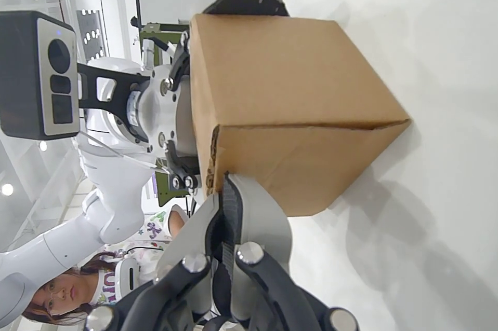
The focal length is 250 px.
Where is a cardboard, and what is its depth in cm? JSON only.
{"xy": [291, 108], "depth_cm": 9.3}
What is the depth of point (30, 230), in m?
4.725
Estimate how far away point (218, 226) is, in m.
0.110
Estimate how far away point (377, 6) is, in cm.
10.6
